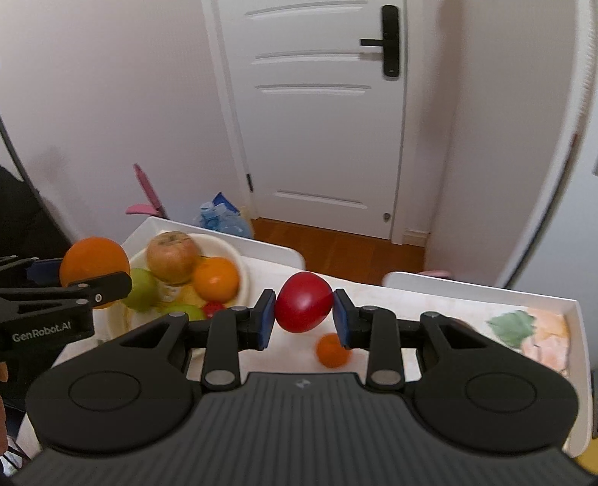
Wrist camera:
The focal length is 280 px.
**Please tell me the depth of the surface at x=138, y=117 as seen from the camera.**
30.9 inches

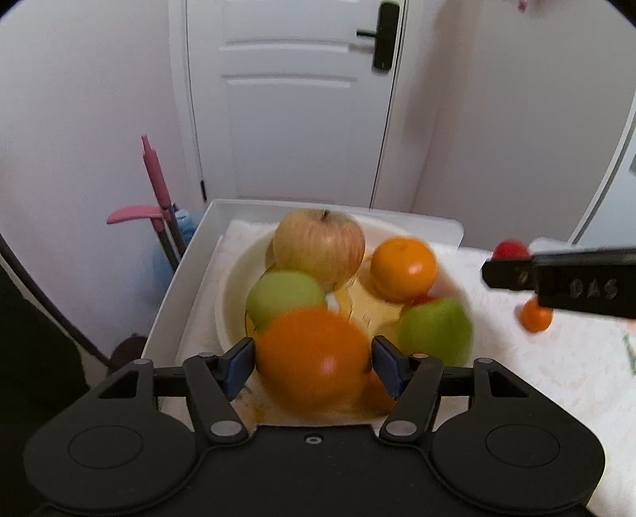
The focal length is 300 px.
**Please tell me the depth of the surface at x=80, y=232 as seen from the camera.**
22.1 inches

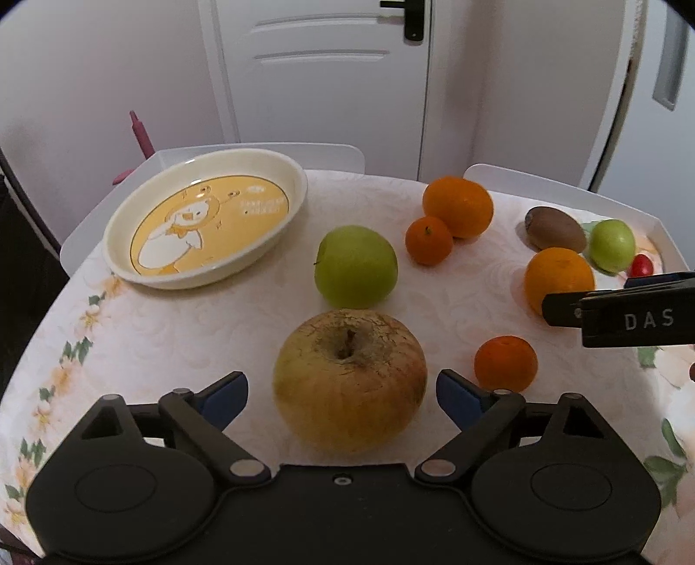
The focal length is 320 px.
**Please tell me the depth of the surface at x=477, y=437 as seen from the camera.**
2.8 inches

